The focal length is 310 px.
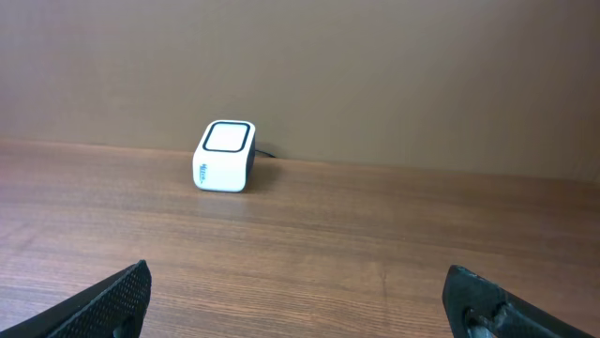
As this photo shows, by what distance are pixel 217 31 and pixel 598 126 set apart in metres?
0.704

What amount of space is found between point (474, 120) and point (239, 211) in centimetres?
45.7

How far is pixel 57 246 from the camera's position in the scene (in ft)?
1.233

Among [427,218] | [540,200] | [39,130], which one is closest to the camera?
[427,218]

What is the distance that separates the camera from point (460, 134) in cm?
57.7

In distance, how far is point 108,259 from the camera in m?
0.359

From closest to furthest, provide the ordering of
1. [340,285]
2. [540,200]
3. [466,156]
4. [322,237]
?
[340,285] → [322,237] → [540,200] → [466,156]

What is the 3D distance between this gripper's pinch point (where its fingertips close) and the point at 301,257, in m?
0.290

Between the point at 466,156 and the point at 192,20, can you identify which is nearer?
the point at 192,20

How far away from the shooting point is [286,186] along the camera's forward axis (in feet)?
1.763

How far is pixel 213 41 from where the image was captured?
0.553 meters

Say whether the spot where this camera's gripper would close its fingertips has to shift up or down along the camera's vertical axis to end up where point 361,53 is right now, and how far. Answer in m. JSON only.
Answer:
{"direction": "up", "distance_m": 0.235}

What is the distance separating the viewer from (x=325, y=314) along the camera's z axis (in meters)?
0.303

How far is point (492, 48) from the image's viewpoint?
1.666ft

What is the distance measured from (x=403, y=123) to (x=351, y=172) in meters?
0.136

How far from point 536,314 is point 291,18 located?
54.5 cm

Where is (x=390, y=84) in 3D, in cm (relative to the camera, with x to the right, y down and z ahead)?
(16.9, -15.2, 55.1)

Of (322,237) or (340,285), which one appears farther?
(322,237)

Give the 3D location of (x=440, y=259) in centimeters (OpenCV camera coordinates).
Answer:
(18.0, 11.5, 38.1)

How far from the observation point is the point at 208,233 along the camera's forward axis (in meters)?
0.410

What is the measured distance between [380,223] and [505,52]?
0.366 metres

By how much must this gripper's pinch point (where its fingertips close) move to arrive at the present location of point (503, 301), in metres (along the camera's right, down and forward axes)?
(0.048, -0.004, -0.026)

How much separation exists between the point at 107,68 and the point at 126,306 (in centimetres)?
65.6

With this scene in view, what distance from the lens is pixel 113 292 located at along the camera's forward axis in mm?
76

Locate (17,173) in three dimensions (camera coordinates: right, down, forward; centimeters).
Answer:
(-50.5, 1.0, 54.4)

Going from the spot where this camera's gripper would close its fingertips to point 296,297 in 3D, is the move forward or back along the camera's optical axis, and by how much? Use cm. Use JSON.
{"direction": "forward", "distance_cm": 22.6}

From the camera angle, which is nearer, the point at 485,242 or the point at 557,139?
the point at 485,242
